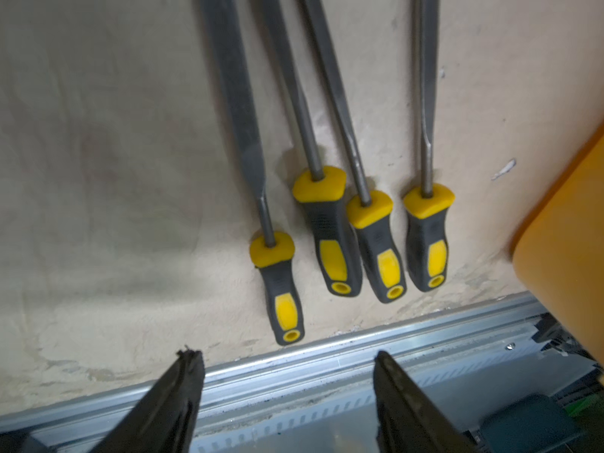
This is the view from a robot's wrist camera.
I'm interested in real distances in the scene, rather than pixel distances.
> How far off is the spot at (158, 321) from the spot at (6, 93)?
9 centimetres.
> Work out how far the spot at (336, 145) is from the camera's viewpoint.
8 centimetres.
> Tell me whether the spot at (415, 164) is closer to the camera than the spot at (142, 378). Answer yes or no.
Yes.
